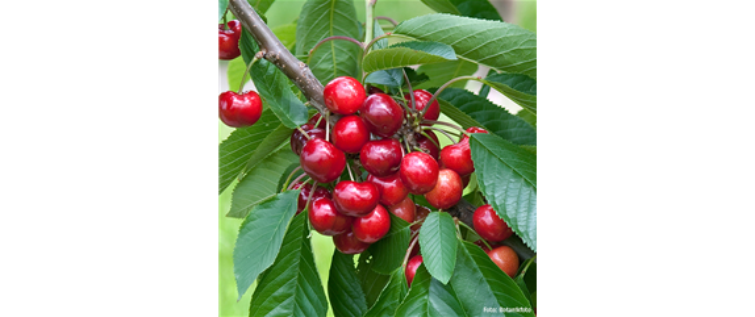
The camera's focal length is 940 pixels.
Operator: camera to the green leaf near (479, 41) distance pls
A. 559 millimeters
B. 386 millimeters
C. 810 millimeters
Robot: A
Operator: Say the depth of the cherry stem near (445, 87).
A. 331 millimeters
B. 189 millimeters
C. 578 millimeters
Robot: C
